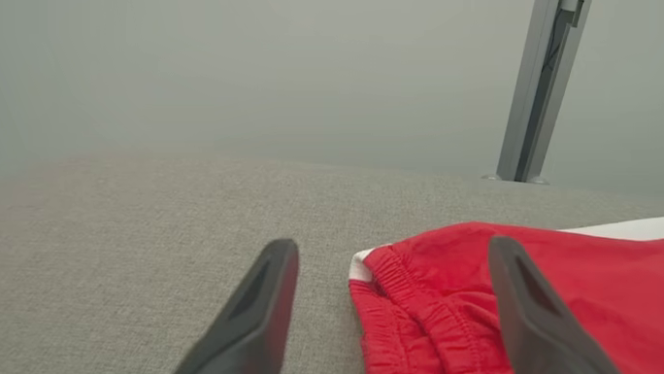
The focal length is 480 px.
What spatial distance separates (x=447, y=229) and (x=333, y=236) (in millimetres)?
92

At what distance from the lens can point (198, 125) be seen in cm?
78.5

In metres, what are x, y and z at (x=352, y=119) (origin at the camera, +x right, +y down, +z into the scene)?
(0.032, -0.100, 0.728)

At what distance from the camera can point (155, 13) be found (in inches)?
28.20

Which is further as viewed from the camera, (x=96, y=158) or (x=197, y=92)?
(x=197, y=92)

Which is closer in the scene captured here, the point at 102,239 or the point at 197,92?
the point at 102,239

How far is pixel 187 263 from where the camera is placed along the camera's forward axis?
297mm

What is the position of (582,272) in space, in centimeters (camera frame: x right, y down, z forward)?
(14.5, 4.9, 25.6)

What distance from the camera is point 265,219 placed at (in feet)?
1.131

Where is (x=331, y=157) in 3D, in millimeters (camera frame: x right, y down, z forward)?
(0, -44, 760)

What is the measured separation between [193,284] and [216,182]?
14.3 centimetres

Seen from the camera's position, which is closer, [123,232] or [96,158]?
[123,232]

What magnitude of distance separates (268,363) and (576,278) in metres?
0.226

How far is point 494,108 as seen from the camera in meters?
0.674

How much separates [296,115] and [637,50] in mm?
491

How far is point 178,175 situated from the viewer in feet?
1.377

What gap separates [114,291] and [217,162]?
193 millimetres

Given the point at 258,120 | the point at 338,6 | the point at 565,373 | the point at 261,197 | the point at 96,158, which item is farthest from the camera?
the point at 258,120

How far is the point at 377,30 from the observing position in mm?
661

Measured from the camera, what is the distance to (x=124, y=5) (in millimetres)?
721

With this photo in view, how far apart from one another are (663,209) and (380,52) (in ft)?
1.378

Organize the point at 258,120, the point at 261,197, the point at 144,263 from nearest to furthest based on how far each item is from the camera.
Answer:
the point at 144,263, the point at 261,197, the point at 258,120

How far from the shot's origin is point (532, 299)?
7.7 cm
